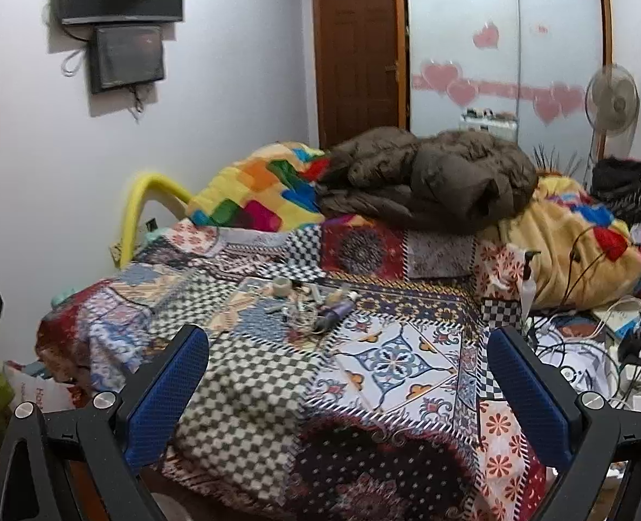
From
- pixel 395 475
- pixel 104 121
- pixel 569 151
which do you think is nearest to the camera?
pixel 395 475

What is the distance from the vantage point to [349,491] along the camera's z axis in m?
0.375

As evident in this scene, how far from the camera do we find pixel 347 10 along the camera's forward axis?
233.8 cm

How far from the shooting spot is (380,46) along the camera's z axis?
95.50 inches

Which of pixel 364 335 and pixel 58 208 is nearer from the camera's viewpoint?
pixel 364 335

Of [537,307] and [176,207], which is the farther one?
[176,207]

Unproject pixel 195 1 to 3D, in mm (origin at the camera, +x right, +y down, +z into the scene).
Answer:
(-752, -1442, 1365)

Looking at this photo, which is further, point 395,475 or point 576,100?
point 576,100

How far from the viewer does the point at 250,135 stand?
2222 mm

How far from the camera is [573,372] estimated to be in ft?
1.531

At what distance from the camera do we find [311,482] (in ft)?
1.287

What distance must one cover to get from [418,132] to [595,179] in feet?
4.424

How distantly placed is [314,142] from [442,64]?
1567 mm

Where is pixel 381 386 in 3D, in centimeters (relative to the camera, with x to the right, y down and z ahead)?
(8.5, 18.1, 44.6)

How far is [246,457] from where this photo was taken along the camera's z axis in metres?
0.428

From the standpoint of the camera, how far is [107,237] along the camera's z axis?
1.287 meters

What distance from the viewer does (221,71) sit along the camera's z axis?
69.69 inches

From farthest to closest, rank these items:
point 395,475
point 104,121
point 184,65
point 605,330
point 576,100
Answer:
point 576,100
point 184,65
point 104,121
point 605,330
point 395,475

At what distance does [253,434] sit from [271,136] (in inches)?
95.24

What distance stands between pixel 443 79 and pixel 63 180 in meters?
2.277

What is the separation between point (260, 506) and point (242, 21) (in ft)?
8.099

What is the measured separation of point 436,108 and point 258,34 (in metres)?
1.410

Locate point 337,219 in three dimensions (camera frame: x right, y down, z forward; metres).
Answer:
(0.041, -0.099, 0.809)
